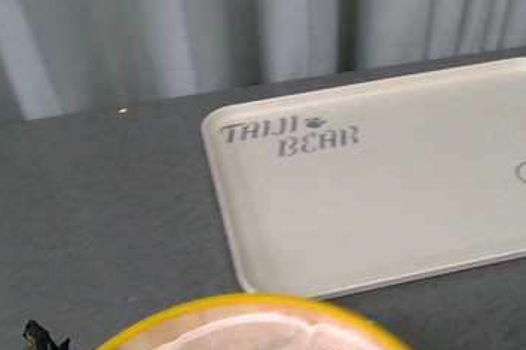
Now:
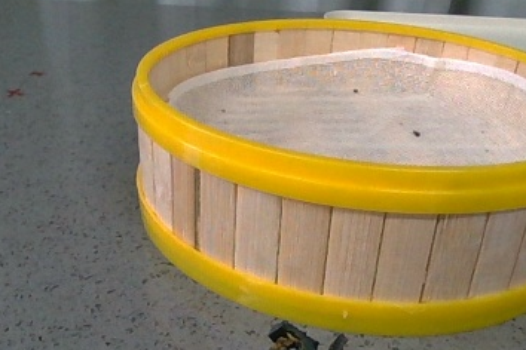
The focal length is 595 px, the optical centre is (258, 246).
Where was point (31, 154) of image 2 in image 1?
out of view
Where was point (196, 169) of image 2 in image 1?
out of view
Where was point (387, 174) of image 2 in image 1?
out of view
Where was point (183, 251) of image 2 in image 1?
out of view
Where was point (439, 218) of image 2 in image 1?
out of view
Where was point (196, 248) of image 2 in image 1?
out of view
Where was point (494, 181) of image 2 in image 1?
out of view
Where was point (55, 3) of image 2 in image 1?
out of view
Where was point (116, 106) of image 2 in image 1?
out of view
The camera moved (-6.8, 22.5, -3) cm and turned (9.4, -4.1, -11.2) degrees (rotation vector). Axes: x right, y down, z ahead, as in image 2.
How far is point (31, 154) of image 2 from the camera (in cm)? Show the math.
In image 1: out of view, so can't triangulate
Depth by eye ≈ 34.1 cm
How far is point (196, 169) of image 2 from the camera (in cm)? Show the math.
In image 1: out of view, so can't triangulate
Depth by eye ≈ 21.7 cm
